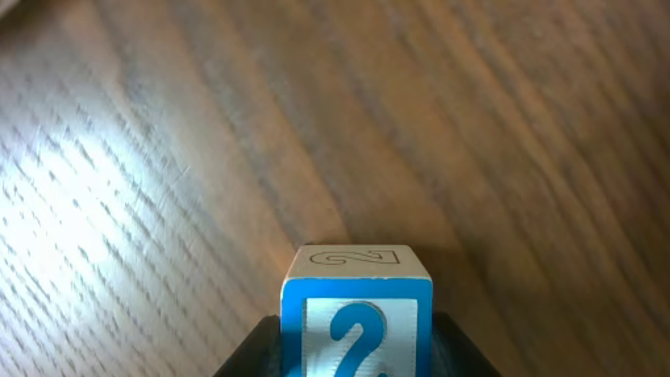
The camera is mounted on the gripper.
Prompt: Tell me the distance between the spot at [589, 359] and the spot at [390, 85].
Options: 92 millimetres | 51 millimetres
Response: 92 millimetres

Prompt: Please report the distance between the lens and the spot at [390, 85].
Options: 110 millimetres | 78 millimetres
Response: 110 millimetres

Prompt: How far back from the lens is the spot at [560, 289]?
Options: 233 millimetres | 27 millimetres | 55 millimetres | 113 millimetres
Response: 113 millimetres

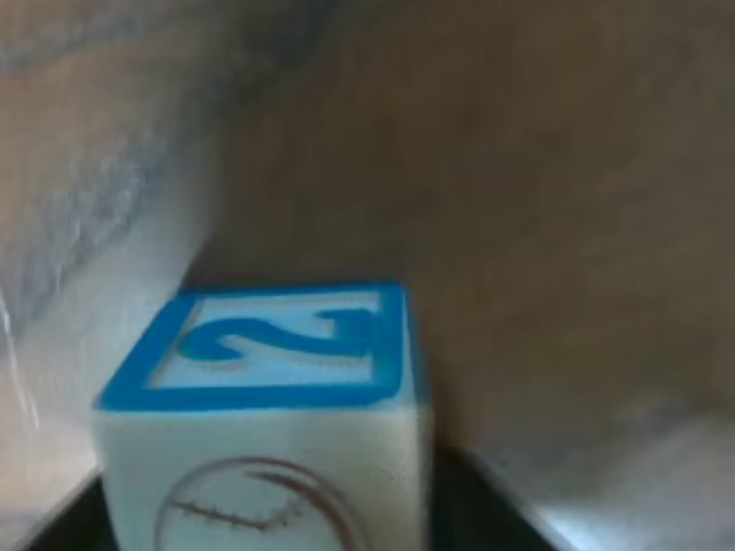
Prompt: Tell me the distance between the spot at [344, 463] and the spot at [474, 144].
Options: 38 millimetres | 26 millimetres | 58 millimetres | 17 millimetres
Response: 38 millimetres

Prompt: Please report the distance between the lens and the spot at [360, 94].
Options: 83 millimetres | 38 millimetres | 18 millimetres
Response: 83 millimetres

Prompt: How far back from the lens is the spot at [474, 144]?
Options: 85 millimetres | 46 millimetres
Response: 85 millimetres

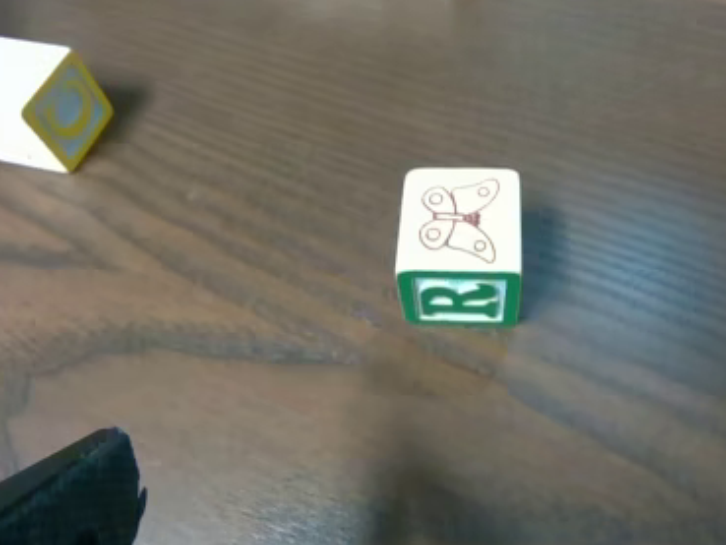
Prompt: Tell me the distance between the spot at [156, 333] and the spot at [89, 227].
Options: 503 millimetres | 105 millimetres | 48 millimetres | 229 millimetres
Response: 48 millimetres

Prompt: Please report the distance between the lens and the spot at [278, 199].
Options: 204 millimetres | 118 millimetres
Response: 204 millimetres

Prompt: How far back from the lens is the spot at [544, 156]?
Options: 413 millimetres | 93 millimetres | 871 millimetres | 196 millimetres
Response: 196 millimetres

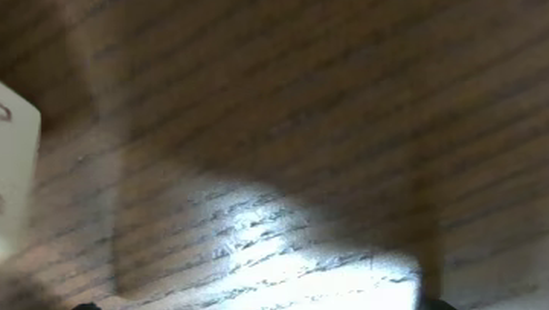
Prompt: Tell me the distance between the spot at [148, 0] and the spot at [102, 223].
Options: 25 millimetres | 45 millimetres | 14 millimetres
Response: 45 millimetres

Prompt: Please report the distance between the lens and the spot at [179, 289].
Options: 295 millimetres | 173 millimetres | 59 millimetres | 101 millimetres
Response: 101 millimetres

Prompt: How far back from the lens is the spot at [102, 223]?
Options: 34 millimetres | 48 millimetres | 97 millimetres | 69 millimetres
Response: 97 millimetres

